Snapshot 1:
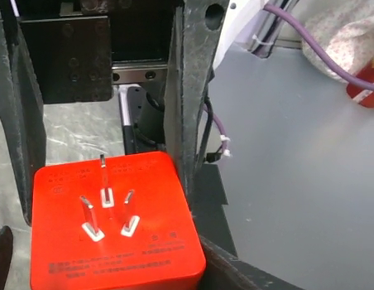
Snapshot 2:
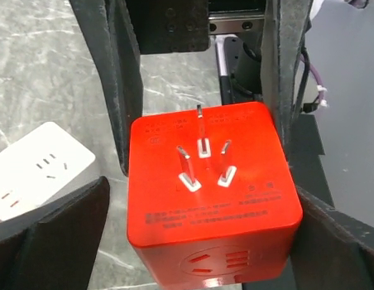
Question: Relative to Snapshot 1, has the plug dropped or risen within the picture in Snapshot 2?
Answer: risen

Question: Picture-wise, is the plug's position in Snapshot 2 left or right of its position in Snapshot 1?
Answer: right

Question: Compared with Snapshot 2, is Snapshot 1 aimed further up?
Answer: yes

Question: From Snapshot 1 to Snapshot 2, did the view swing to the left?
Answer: yes

